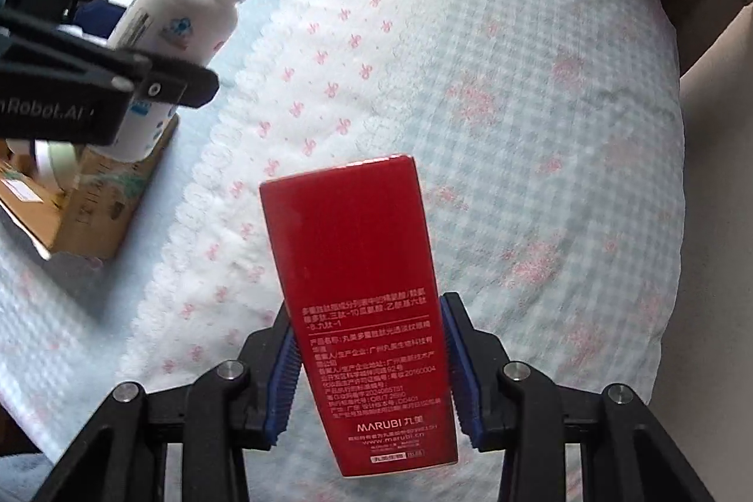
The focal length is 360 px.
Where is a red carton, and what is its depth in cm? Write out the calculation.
Location: (358, 308)
Endpoints: (294, 334), (440, 306)
Span in pixels = √((440 − 294)² + (334 − 306)²) = 149 px
Physical span ≈ 3.8 cm
Depth = focal length × physical span ÷ span in pixels = 360 × 3.8 ÷ 149 = 9.2 cm
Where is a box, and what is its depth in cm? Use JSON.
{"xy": [75, 213], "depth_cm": 22.3}
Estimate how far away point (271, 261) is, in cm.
29.4
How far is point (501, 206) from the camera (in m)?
0.293
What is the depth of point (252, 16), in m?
0.340
